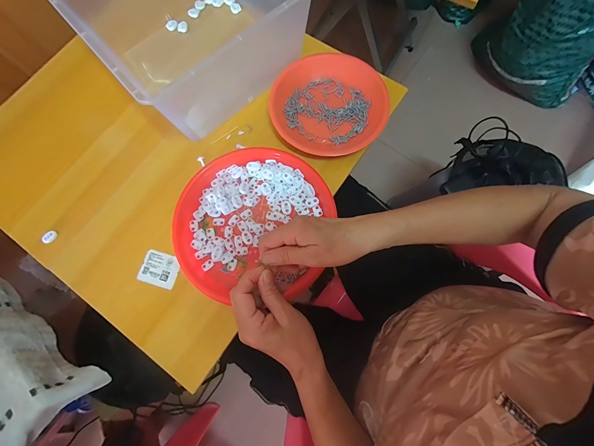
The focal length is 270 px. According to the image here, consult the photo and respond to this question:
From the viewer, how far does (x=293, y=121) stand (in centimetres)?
47.3

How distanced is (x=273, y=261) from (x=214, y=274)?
0.470 ft

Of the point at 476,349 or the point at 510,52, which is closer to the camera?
the point at 476,349

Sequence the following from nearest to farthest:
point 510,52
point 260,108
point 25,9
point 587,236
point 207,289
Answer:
point 587,236
point 207,289
point 260,108
point 25,9
point 510,52

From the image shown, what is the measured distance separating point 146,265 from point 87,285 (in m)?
0.092

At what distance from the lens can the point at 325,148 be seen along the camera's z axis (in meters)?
0.457

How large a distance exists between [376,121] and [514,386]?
388mm

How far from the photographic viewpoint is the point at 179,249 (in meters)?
0.408

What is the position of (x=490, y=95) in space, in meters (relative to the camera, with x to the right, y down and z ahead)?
(0.719, -0.472, 1.015)

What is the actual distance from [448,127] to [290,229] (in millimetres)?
1051

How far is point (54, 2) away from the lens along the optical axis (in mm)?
361

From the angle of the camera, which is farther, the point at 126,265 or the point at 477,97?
the point at 477,97

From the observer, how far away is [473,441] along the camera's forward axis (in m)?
0.184

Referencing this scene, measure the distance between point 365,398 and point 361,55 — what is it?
3.226ft

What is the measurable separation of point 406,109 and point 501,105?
13.12 inches

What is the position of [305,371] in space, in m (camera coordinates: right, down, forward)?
(0.009, 0.160, 0.295)

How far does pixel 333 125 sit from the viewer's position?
468 mm

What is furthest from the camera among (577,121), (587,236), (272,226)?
(577,121)

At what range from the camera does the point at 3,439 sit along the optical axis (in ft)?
1.202

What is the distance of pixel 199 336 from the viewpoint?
0.414m

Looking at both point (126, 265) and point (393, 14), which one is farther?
point (393, 14)

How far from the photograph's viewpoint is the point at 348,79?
0.483 meters

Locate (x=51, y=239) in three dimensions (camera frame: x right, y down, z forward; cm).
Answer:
(-38.3, 2.5, 42.7)
